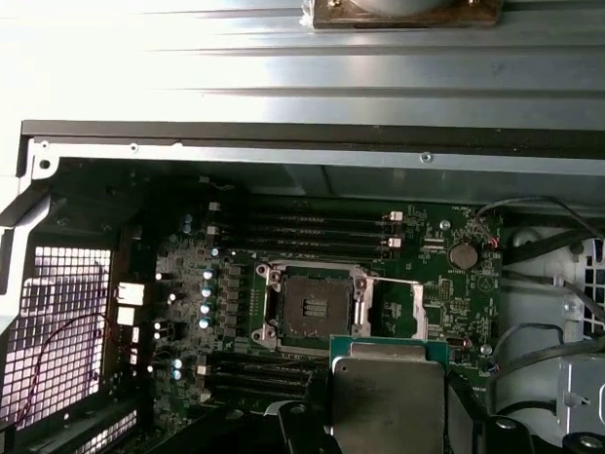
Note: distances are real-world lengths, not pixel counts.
Point (289, 333) and point (538, 153): distance? Roughly is fine.
=> My estimate is 21 centimeters.
the depth at point (289, 333)? Roughly is fine.
=> About 29 centimeters from the camera.
Along the viewing direction, how far away is point (499, 50)? Roughly is fine.
=> Close to 30 centimeters.
